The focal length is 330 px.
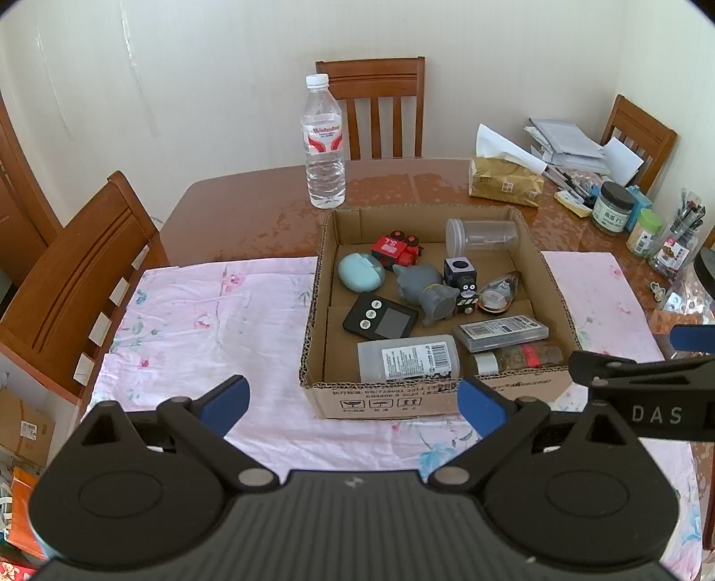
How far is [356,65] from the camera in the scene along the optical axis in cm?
95.0

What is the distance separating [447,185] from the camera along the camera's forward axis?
0.570 m

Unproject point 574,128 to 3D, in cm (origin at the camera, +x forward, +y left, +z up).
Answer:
(102.6, -92.1, 71.4)

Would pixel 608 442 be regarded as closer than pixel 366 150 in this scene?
Yes

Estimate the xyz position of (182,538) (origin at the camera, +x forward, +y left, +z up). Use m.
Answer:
(0.039, 0.028, -0.039)

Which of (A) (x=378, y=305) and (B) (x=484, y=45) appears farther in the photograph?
(B) (x=484, y=45)

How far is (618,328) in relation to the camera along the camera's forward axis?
340mm

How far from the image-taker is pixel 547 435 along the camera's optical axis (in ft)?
0.258

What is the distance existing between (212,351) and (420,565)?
14.62 inches

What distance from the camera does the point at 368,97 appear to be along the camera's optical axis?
103.5 cm

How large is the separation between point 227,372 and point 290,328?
0.089 meters

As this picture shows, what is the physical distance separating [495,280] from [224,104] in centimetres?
121.4

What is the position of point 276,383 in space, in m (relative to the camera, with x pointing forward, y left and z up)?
(0.336, 0.081, -0.088)

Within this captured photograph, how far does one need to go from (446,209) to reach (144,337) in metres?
0.434

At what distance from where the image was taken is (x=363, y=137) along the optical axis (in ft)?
3.795

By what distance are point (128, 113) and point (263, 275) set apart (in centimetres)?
126.8

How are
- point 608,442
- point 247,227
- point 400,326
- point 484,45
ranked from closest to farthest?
point 608,442 < point 400,326 < point 247,227 < point 484,45

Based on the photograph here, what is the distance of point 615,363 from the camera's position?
11.1 centimetres

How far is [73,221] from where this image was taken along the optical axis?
0.397 m

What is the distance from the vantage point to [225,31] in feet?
2.745

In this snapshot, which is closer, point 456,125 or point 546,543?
point 546,543

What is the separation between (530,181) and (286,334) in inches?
18.06

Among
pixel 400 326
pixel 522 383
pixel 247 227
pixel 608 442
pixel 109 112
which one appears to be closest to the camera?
pixel 608 442
